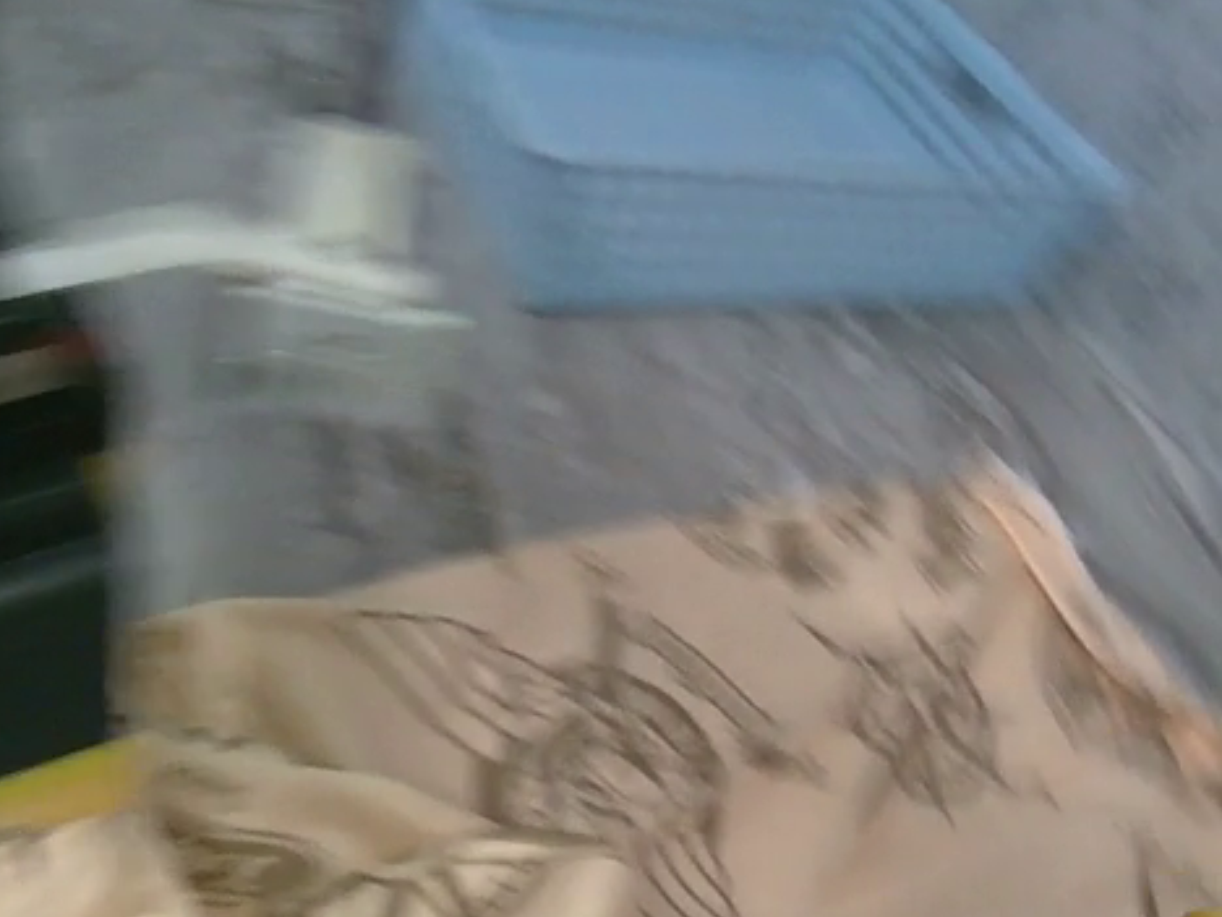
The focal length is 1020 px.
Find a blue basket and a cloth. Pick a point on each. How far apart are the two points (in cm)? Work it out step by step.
Blue basket: at (661, 126), depth: about 58.1 cm
Cloth: at (737, 858), depth: about 32.1 cm
Offset in the image plane: about 34.8 cm
Depth offset = 58.1 - 32.1 = 26.0 cm
Total distance = sqrt(offset in the image plane^2 + depth offset^2) = sqrt(34.8^2 + 26.0^2) = 43.4 cm
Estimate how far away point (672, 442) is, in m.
0.43
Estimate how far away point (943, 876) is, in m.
0.34
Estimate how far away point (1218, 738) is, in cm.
42.0
